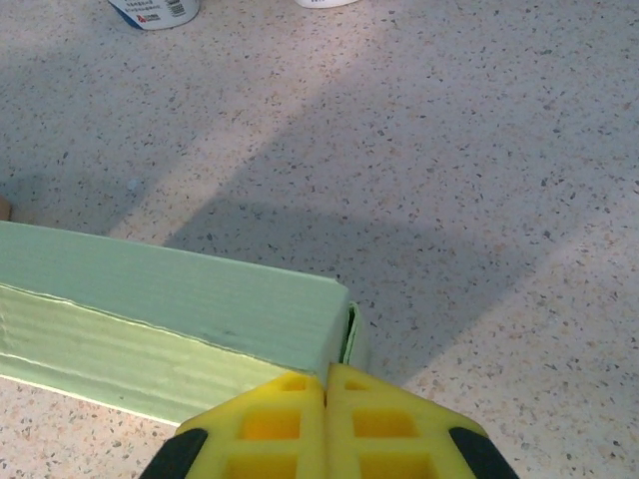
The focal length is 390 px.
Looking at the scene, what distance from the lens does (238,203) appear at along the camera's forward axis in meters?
0.242

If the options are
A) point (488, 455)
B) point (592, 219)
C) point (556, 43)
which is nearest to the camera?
point (488, 455)

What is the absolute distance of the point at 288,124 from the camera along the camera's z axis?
25.8 centimetres

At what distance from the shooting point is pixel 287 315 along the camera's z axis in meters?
0.093

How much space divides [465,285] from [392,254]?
0.041 metres

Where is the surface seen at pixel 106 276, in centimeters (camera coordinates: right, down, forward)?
(-5.9, 0.9, 10.6)

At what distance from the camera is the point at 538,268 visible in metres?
0.201

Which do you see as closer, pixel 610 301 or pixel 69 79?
pixel 610 301

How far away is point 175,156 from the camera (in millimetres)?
262

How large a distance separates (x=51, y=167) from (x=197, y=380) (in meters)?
0.255

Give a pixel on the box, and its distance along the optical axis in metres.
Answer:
[181, 300], 0.098 metres

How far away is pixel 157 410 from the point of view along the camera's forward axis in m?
0.102

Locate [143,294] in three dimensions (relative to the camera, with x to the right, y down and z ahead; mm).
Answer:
(-46, 13, 100)

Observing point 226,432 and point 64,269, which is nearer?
point 226,432

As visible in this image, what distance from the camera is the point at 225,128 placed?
265mm

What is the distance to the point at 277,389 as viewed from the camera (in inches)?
3.06

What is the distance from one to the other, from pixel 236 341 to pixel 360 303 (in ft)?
0.421

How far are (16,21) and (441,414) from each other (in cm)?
45.9
